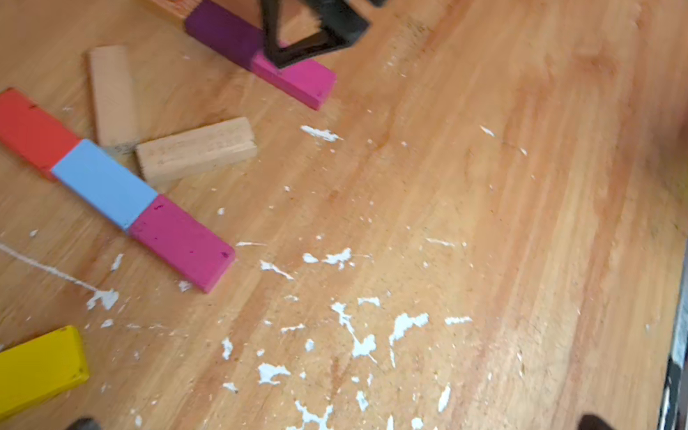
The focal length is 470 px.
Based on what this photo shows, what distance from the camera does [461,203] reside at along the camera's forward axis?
0.357 m

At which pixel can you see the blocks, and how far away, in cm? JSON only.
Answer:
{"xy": [104, 191], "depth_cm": 28.9}

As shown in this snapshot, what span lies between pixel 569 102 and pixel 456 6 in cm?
13.0

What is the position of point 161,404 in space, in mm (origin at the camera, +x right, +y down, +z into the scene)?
(-103, 98, 271)

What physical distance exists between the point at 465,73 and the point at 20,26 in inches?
13.74

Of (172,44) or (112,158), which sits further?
(172,44)

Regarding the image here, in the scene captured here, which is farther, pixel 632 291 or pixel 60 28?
pixel 632 291

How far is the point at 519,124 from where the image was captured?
15.54 inches

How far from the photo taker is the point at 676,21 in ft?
1.598

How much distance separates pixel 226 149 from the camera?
31.5 centimetres

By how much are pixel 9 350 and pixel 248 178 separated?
0.162 m

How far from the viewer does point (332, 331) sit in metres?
0.305

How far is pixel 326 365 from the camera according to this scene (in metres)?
0.297

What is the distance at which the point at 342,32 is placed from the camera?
26.8cm

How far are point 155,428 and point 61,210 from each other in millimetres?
138

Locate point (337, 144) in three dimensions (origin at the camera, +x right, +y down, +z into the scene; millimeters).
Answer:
(-5, -51, 351)

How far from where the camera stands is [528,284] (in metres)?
0.346
